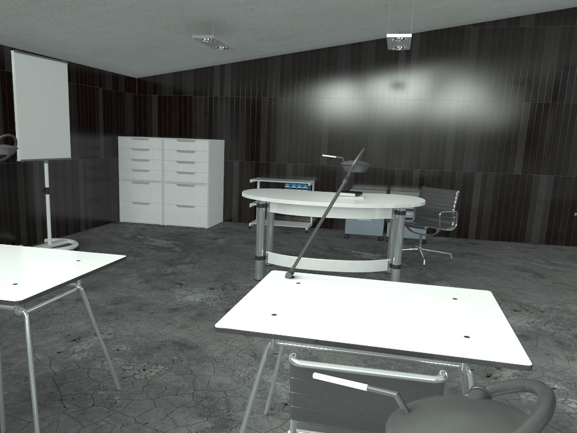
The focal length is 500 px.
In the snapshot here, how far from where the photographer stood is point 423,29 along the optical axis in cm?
617

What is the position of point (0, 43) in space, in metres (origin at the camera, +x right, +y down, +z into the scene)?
(-2.69, -1.62, 4.67)

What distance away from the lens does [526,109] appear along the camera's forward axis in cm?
614

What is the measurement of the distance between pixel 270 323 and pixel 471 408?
3.87 feet

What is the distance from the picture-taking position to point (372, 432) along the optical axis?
144 cm

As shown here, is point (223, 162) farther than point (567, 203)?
Yes

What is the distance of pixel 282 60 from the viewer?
6.69 m

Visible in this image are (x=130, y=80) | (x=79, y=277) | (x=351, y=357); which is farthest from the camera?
(x=130, y=80)

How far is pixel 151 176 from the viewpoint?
667 centimetres

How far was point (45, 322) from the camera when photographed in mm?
3216

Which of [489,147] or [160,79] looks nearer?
[489,147]

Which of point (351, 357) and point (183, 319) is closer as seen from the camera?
point (351, 357)

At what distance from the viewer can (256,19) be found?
488cm

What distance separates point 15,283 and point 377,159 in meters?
5.32

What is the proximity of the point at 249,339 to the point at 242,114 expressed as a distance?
14.5 ft

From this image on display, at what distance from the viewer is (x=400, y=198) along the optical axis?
14.3 feet

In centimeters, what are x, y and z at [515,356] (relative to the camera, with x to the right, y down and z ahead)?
(63, 39, 138)

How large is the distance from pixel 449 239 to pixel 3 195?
5123mm

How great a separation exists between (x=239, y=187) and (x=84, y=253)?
4.76 metres

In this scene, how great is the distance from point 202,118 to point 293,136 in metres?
1.33

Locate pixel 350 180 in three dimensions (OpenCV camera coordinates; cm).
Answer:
(84, -49, 672)

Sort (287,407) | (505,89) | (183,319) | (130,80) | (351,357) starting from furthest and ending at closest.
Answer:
1. (130,80)
2. (505,89)
3. (183,319)
4. (351,357)
5. (287,407)

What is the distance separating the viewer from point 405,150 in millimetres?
6509
